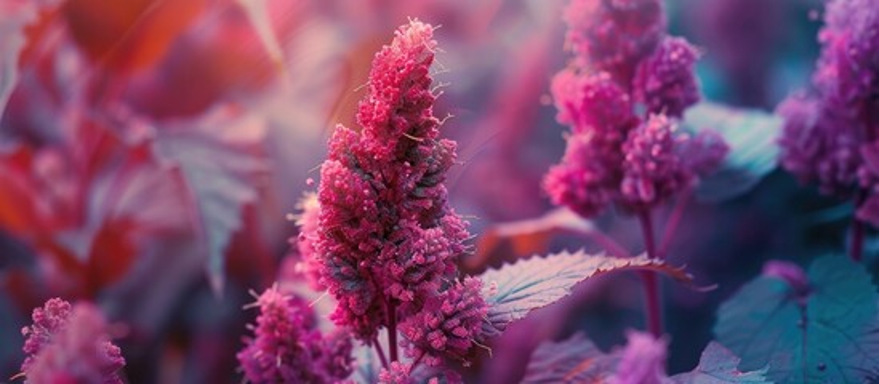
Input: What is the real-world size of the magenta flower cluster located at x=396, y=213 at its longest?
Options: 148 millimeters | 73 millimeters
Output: 73 millimeters
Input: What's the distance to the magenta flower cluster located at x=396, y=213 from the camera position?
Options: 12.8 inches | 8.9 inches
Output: 12.8 inches
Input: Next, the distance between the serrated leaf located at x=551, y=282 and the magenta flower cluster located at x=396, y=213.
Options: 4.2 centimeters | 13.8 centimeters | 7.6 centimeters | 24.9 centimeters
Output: 4.2 centimeters
